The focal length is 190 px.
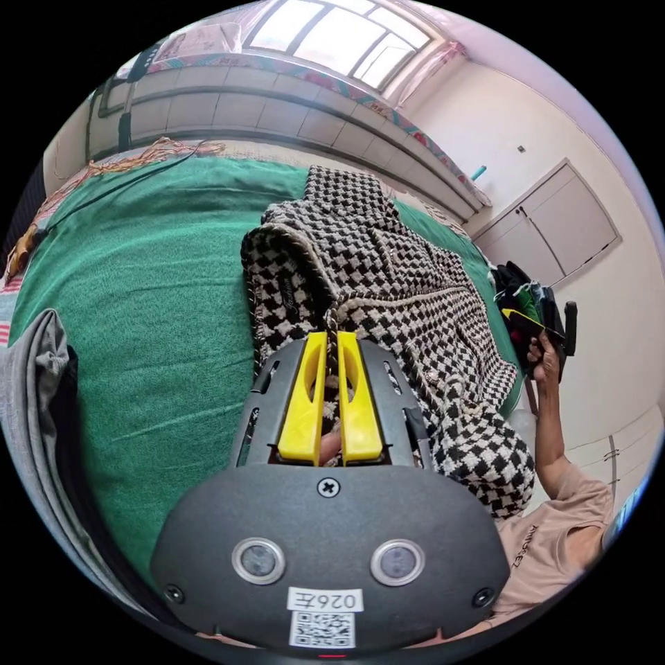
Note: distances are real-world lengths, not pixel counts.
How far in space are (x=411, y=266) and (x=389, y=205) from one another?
0.205m

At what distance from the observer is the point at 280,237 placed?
0.209 metres

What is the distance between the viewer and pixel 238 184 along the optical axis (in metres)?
0.278

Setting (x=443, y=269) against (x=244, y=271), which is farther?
(x=443, y=269)

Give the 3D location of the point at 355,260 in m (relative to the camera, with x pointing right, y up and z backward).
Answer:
(0.032, 0.128, -0.300)

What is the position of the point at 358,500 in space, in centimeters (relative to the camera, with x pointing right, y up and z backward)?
(0.6, -4.5, -4.4)

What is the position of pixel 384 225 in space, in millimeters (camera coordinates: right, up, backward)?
(106, 249, -378)

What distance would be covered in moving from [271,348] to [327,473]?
0.554 feet

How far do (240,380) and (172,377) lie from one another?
0.075 m

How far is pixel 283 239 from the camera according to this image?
0.211 meters

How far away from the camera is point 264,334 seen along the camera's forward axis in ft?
0.682

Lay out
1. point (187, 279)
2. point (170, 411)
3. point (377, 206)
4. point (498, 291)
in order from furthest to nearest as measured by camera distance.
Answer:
point (498, 291)
point (377, 206)
point (187, 279)
point (170, 411)

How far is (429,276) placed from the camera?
0.405 metres

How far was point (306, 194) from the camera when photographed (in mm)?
348

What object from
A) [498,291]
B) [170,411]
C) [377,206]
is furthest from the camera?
[498,291]

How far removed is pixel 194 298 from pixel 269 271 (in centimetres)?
10.1

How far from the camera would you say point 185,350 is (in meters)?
0.172

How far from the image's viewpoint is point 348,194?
15.25 inches

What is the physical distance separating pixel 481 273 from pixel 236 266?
3.630ft

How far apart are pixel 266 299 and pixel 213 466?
19.2 centimetres

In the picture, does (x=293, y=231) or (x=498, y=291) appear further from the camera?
(x=498, y=291)

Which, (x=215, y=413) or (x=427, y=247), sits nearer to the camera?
(x=215, y=413)

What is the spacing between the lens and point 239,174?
27.9 centimetres
